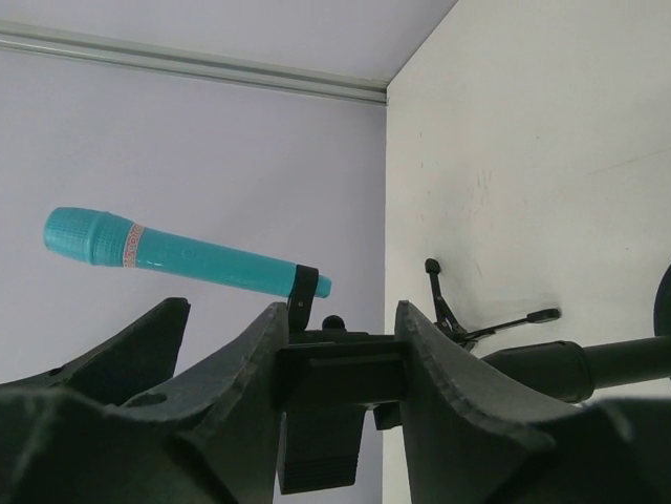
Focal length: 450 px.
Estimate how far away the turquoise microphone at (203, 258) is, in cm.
35.5
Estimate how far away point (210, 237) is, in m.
0.69
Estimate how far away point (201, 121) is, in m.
0.70
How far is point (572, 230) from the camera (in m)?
0.34
